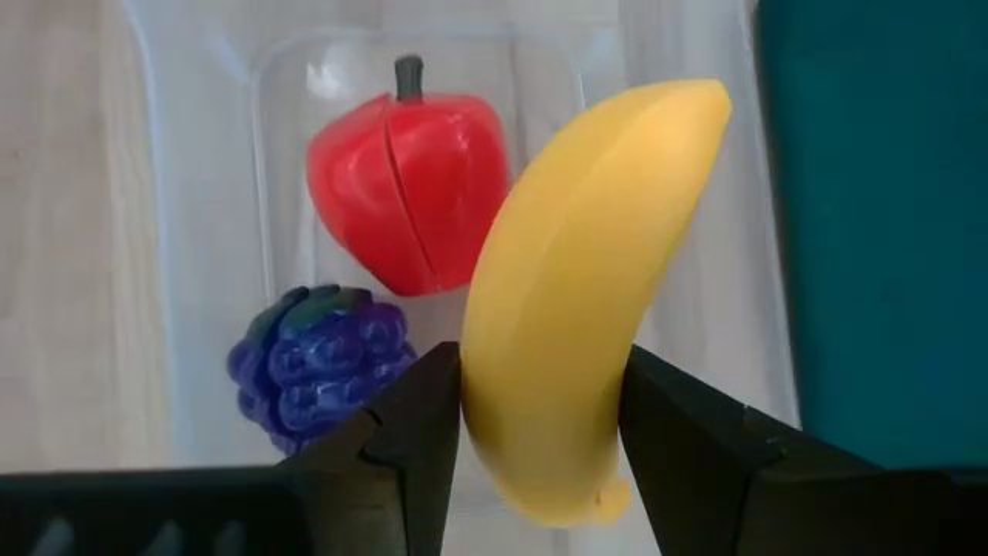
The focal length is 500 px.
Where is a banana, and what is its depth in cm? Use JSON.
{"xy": [592, 221], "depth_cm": 8.4}
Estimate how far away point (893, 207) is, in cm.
20.4
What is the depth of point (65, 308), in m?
0.162
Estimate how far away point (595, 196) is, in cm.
8.4
